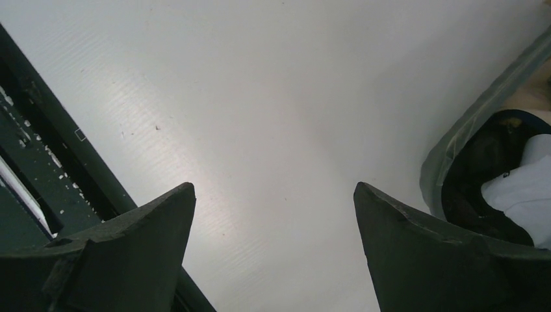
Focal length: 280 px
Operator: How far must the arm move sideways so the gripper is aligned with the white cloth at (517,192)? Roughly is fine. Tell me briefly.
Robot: Best guess: 7 in to the right.
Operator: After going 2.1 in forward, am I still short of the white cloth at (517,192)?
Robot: Nope
